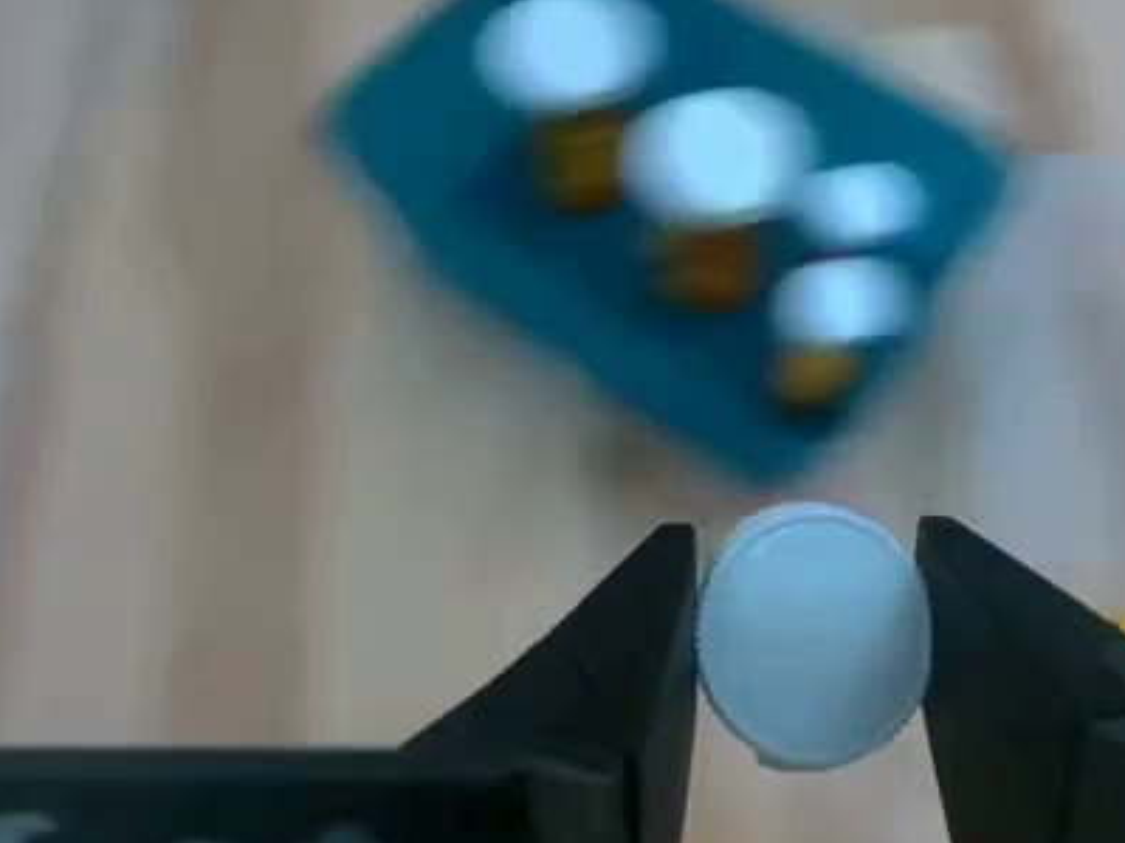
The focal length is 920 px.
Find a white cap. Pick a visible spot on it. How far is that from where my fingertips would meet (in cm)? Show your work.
Where the fingertips would meet: pixel (773, 553), depth ≈ 10.9 cm
White cap: pixel (816, 613), depth ≈ 9.6 cm
Forward = object depth - fingertip depth = 9.6 - 10.9 = -1.3 cm
Right of the fingertips ≈ 0.3 cm
Down from the fingertips ≈ 0.4 cm
Distance = sqrt(forward^2 + right^2 + down^2) = sqrt((-1.3)^2 + 0.3^2 + 0.4^2) = 1.4 cm
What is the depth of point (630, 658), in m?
0.074
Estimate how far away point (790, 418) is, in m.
0.306
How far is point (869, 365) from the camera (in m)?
0.281
